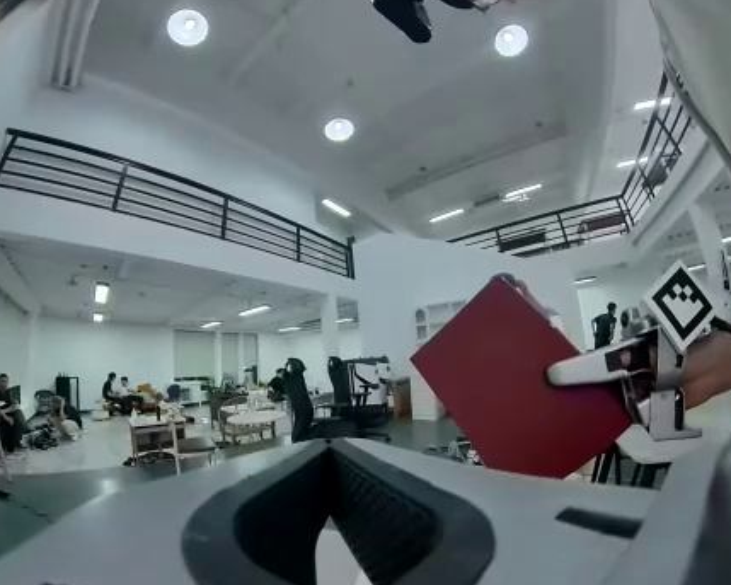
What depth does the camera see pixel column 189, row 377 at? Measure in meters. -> 5.972 m.
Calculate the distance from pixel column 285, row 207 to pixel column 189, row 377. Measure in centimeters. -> 541.4 cm.
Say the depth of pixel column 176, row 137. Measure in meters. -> 3.081 m.
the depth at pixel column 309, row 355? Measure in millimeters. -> 8930 mm.
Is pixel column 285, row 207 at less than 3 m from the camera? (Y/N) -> N.
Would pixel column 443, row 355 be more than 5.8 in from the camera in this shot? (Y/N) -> Y.
